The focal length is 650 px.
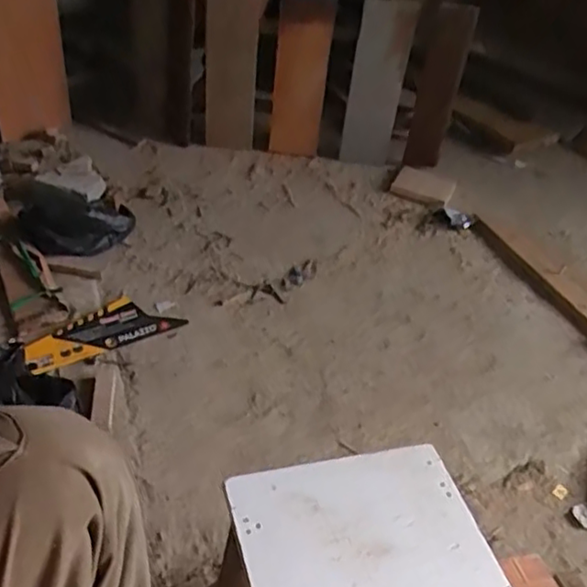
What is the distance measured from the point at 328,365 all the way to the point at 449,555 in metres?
0.498

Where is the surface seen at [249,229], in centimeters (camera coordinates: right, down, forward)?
(-9.2, -12.9, 134.3)

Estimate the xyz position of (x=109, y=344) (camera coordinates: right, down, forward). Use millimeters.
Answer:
(-294, 81, 1026)

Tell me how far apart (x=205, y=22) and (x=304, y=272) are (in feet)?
2.162

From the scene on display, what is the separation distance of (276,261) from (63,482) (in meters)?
0.966

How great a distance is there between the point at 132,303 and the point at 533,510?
696 millimetres

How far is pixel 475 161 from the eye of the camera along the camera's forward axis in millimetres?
1620

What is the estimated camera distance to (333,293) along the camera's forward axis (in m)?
1.198

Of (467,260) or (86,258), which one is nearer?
(86,258)

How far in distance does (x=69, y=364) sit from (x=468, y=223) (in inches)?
34.13

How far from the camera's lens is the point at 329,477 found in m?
0.620

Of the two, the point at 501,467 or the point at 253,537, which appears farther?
the point at 501,467

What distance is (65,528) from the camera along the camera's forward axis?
0.303m

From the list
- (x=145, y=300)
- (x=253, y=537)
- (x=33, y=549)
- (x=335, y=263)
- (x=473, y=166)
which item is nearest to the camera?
(x=33, y=549)

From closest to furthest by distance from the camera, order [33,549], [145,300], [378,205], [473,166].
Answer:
[33,549] < [145,300] < [378,205] < [473,166]

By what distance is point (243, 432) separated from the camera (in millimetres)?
929

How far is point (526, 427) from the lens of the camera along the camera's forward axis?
3.292ft

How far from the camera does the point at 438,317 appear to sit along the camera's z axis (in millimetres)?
1188

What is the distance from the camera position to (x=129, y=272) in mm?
1173

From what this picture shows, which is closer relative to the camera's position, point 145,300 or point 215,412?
point 215,412

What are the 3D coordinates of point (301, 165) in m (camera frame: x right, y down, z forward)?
(0.016, -0.294, 1.536)

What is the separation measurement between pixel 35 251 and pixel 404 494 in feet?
2.652

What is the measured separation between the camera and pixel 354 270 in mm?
1273
